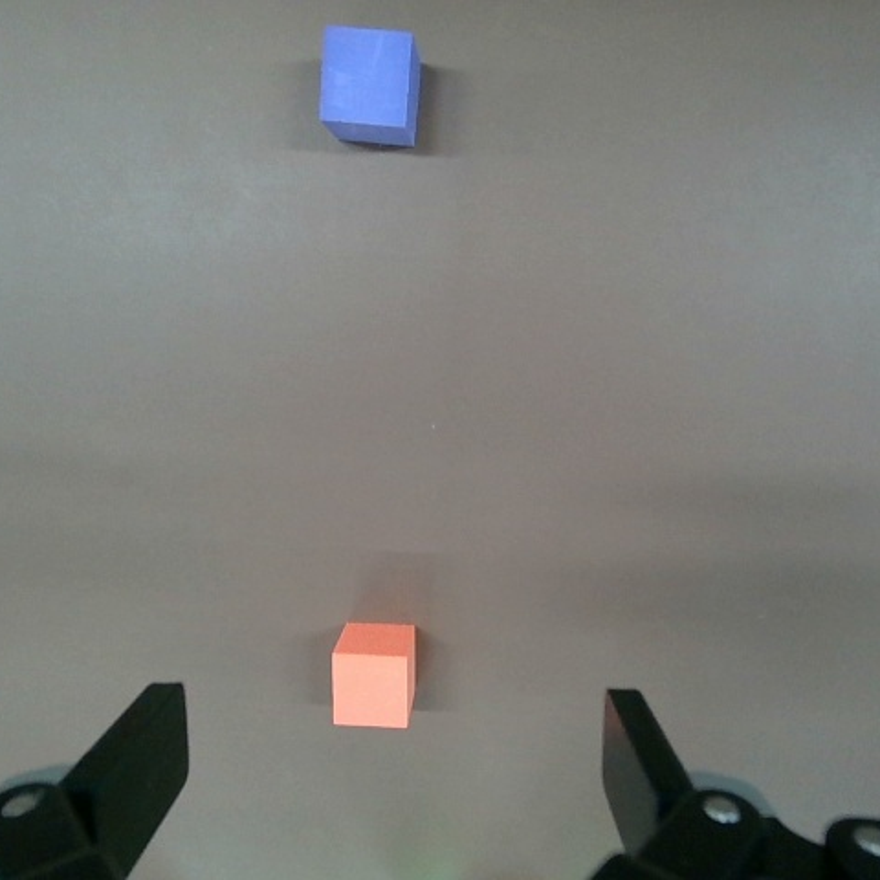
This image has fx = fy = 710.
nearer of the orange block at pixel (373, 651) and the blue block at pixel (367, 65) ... The blue block.
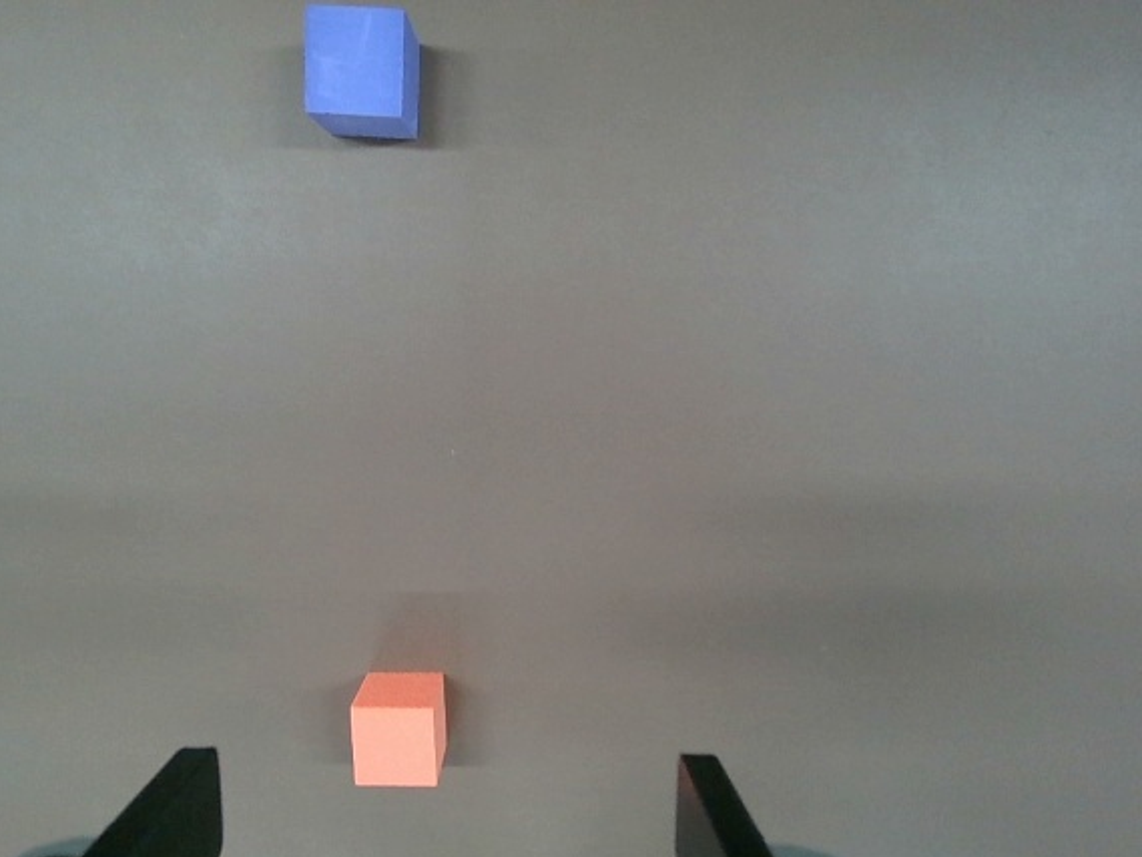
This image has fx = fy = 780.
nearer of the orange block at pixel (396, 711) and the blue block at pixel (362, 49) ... The blue block.
